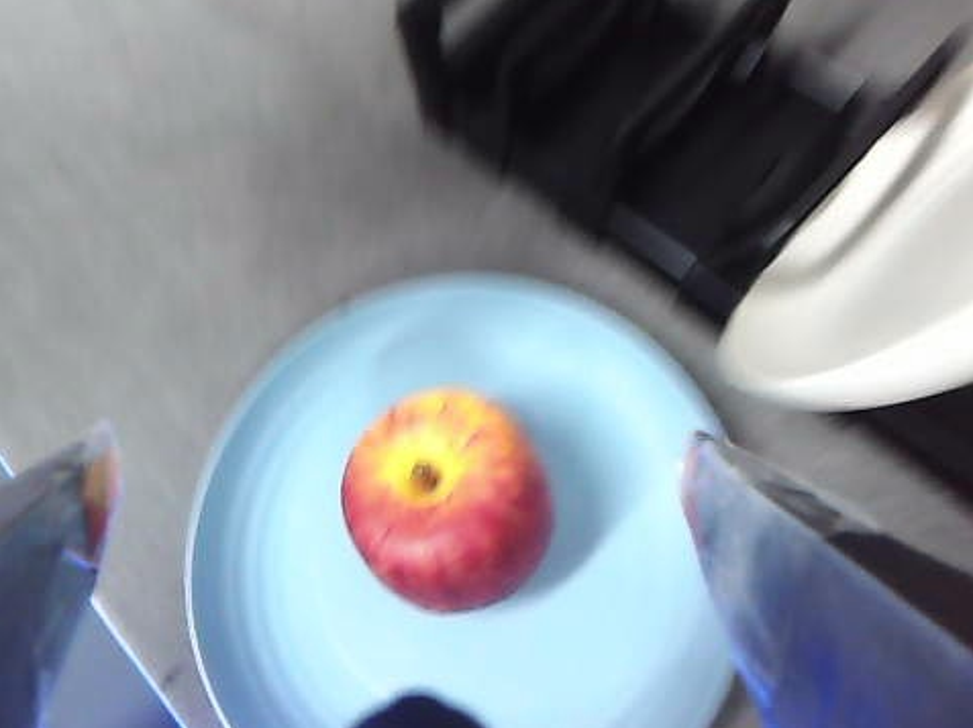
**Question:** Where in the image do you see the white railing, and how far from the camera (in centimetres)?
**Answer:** Not in view

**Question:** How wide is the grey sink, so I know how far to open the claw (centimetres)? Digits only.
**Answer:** Not in view

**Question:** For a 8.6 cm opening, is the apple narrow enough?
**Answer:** Yes

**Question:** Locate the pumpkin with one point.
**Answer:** Pumpkin not visible

